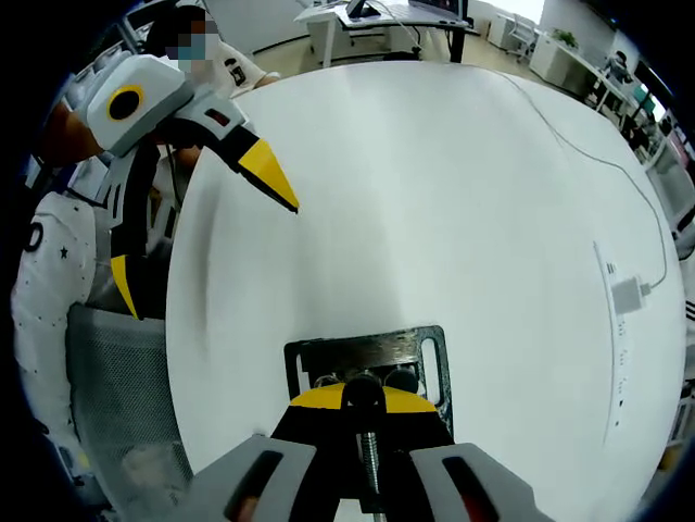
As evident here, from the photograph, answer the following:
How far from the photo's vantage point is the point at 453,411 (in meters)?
0.162

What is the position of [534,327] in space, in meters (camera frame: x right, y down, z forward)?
(0.170, 0.050, 0.170)

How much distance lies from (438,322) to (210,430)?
0.268 metres

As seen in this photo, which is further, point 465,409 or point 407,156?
point 407,156

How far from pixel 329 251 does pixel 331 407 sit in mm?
152

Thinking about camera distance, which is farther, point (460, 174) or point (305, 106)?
point (305, 106)

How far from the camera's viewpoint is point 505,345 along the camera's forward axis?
170 millimetres

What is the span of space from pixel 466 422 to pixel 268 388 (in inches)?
7.15

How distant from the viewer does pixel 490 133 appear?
0.234m

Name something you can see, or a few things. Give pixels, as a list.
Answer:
- dark stopper (365,392)

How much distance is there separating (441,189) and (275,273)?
18.8 centimetres

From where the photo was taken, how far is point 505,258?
191 mm

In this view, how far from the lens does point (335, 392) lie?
0.094m

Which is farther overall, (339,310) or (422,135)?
(422,135)

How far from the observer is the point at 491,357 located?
17.0cm

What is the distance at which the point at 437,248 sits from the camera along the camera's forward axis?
201mm

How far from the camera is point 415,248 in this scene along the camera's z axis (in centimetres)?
20.3

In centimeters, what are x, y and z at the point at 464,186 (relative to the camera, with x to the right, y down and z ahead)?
(11.4, -9.6, 21.5)
